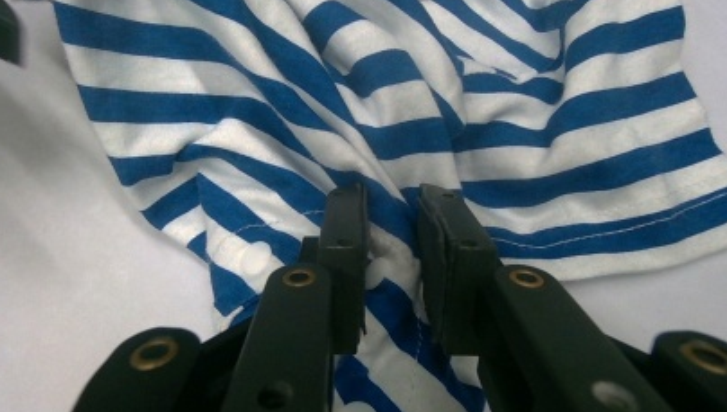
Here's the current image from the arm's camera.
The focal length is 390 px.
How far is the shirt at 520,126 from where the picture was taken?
0.111 meters.
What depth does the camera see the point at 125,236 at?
0.130 meters.
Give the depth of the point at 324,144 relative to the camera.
0.106 meters.
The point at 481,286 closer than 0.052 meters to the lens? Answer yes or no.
No.
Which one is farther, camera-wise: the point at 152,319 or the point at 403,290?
The point at 152,319.
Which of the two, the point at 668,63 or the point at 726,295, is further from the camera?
The point at 668,63.
